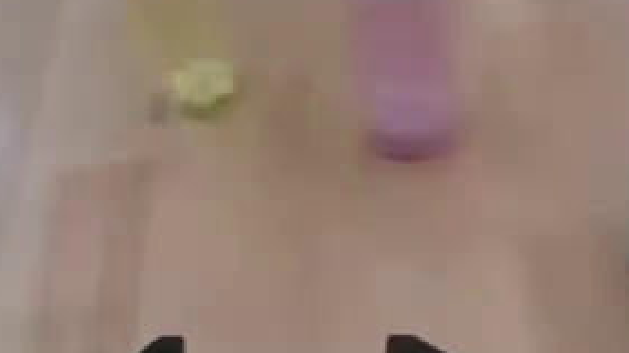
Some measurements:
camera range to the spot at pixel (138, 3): 194 mm
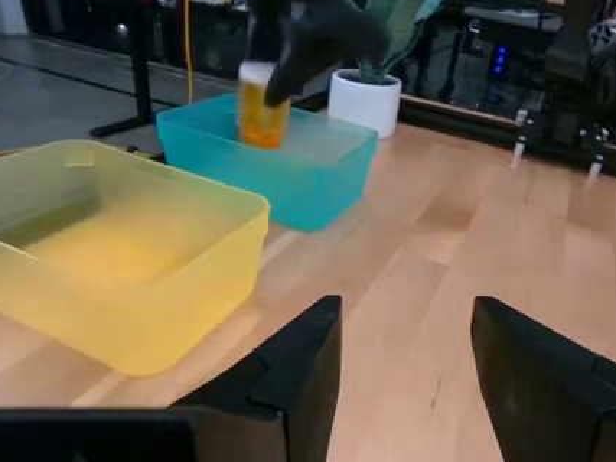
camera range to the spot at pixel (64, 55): 3976 mm
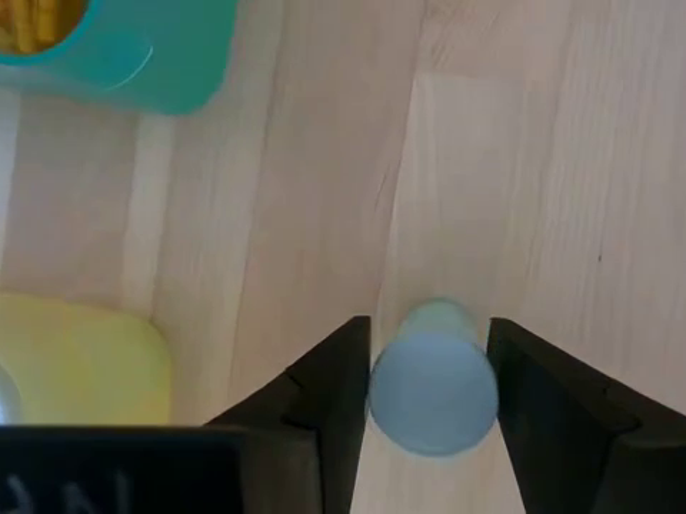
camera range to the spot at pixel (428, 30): 151 mm
